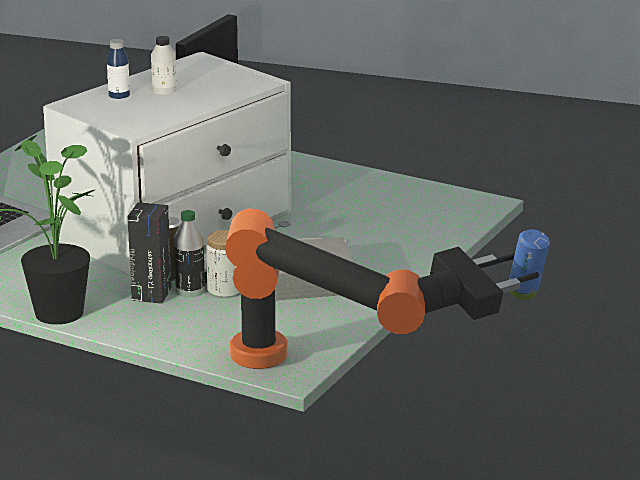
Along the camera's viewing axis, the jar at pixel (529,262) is 3.79m out.
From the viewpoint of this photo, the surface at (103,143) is 4.21m away.
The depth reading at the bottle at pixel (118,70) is 4.34m.
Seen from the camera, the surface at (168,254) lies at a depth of 4.18m.
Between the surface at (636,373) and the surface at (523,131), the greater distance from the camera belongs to the surface at (523,131).
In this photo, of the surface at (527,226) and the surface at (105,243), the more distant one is the surface at (527,226).
